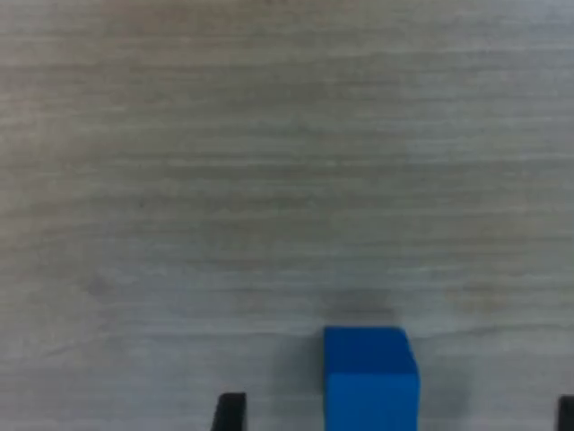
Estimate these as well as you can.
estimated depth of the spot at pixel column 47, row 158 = 15.4 centimetres
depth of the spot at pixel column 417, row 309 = 17.0 centimetres
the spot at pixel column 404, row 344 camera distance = 16.0 centimetres
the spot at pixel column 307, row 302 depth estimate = 16.9 centimetres
